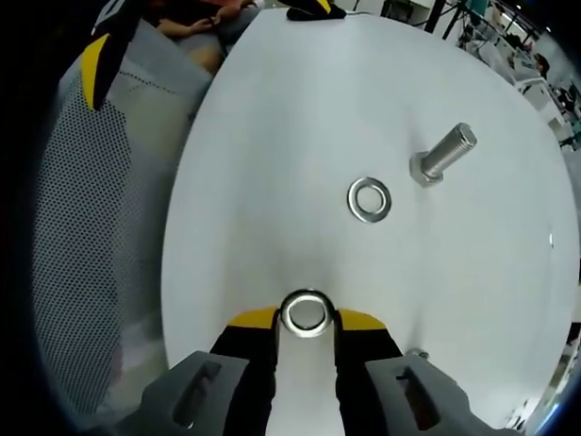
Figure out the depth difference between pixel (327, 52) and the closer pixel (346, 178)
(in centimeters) 4.0 cm
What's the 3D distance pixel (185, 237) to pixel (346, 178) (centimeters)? 13.9 cm
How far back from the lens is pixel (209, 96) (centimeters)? 18.3 cm
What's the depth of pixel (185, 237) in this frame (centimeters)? 15.0 cm
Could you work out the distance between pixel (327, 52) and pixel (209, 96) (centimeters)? 15.7 cm
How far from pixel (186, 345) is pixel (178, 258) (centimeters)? 7.8 cm
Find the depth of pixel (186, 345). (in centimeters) 13.0 cm
